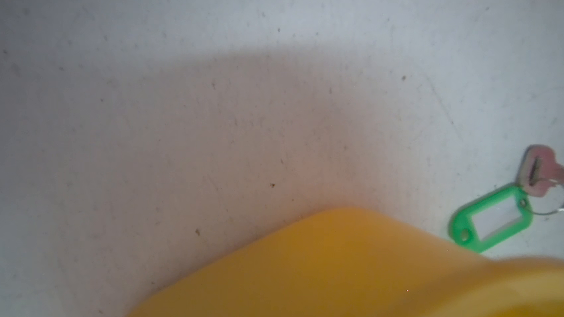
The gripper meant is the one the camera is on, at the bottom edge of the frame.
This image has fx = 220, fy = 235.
| gripper line-up move for the green-tagged key | Right: 13 centimetres, then up: 2 centimetres. |
| the green-tagged key approach depth from the gripper tips | 3 centimetres. |
